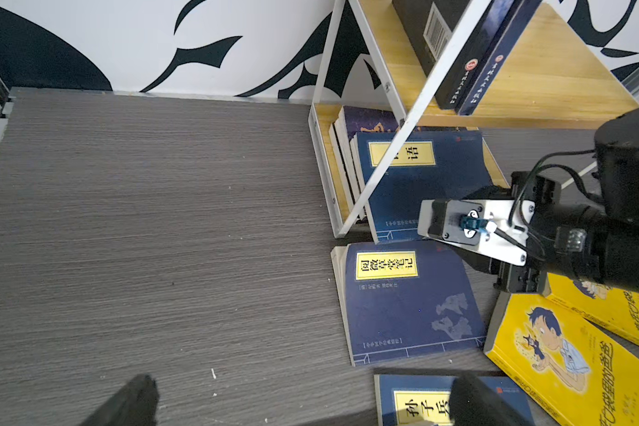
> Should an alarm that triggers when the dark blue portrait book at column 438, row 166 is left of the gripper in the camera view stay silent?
Yes
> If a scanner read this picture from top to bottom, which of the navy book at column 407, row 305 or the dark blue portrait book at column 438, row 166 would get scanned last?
The navy book
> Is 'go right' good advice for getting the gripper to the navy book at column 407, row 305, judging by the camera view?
Yes
